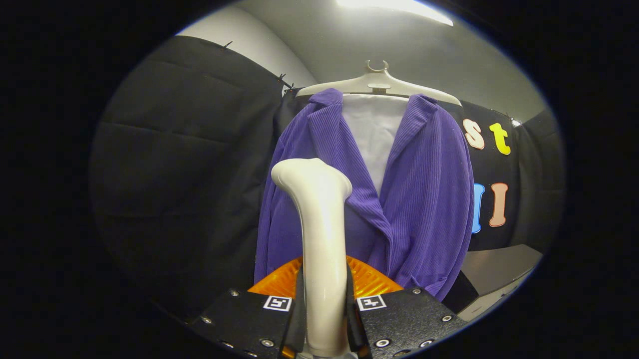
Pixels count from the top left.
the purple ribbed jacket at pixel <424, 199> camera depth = 20 cm
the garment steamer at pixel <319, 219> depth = 12 cm
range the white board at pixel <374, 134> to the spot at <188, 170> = 67 cm
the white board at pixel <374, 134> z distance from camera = 25 cm
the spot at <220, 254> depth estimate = 62 cm
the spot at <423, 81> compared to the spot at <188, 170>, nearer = the spot at <188, 170>
